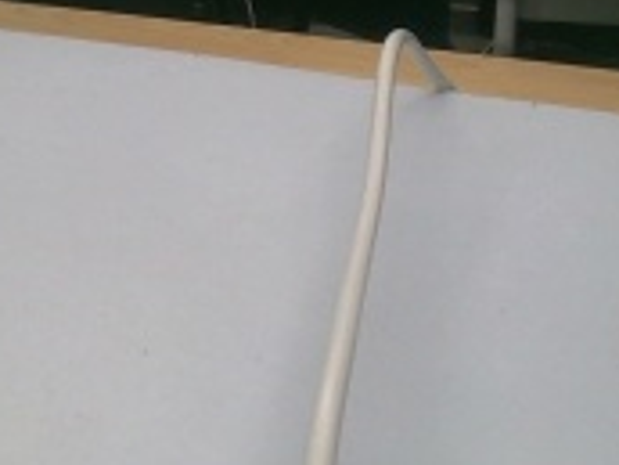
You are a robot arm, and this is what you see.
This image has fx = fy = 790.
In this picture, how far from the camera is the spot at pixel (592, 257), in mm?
302
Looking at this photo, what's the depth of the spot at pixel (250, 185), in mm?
347
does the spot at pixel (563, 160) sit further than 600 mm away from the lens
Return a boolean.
False
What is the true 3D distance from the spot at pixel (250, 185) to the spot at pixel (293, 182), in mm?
19
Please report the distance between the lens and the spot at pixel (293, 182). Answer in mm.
349
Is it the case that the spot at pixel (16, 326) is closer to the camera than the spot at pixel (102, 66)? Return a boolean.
True
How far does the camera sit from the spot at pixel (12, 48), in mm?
512
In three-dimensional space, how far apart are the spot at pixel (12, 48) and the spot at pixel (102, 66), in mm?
86
